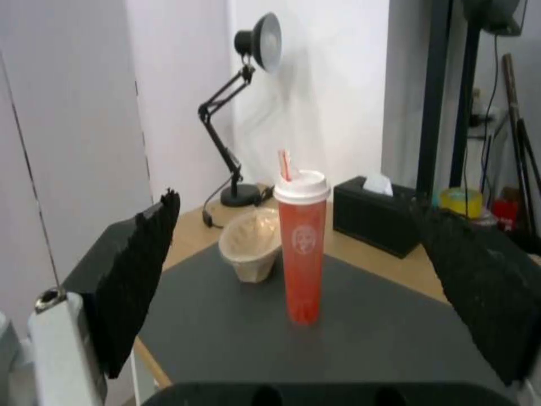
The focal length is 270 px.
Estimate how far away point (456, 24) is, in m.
1.01
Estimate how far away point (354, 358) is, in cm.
41.0
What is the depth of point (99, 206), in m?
1.10
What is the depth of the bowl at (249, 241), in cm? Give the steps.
Physical span ≈ 16.0 cm
Edge pixels: (247, 210), (252, 283)
Span in pixels = √((252 − 247)² + (283 − 210)²) = 73 px
Distance = focal length × physical span ÷ span in pixels = 270 × 16.0 ÷ 73 = 59.2 cm
